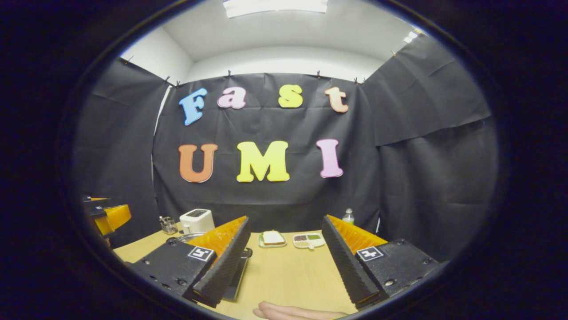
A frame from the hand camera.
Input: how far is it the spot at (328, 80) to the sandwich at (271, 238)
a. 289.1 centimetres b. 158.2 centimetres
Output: b
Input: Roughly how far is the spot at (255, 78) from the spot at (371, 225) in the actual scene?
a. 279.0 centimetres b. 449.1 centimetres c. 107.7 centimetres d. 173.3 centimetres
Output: d
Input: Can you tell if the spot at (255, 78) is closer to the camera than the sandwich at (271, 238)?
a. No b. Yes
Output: a
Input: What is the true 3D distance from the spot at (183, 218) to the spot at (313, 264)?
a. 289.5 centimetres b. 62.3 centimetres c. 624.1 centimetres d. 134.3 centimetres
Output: b
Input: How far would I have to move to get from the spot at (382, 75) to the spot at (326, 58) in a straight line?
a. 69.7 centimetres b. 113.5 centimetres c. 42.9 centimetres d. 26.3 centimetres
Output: b
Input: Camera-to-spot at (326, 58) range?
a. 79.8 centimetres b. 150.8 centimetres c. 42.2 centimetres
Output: b
